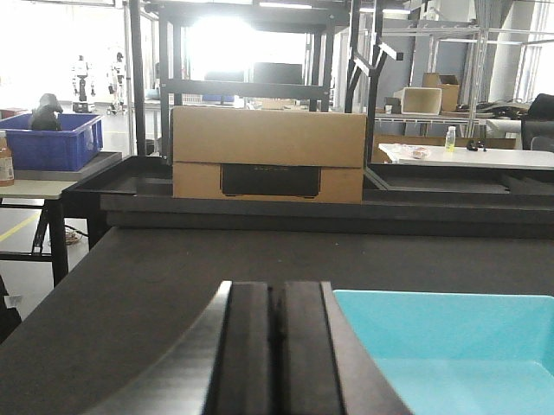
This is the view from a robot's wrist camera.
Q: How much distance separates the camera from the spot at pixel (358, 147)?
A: about 1019mm
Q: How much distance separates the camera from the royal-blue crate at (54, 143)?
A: about 1423mm
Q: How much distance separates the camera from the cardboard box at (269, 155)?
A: about 1002mm
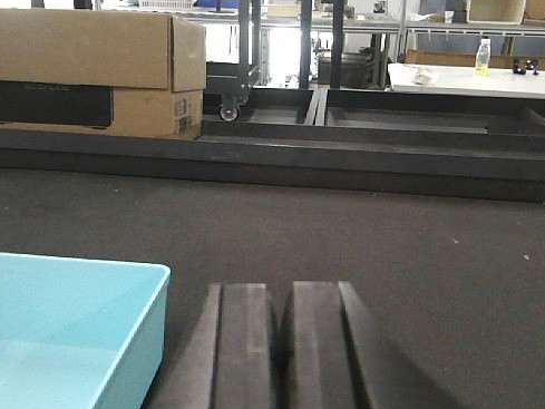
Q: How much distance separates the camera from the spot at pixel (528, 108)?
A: about 1781mm
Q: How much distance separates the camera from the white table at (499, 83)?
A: about 2070mm
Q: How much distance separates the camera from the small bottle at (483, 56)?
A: about 2218mm
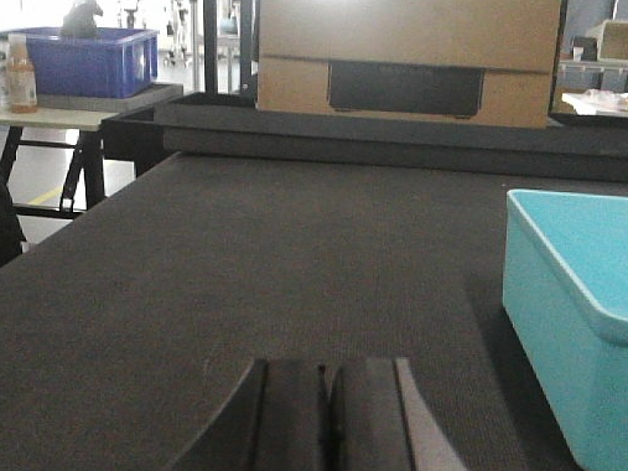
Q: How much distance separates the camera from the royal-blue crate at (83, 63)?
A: about 1418mm
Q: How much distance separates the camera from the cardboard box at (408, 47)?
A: about 932mm
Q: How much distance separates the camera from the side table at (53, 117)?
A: about 1337mm
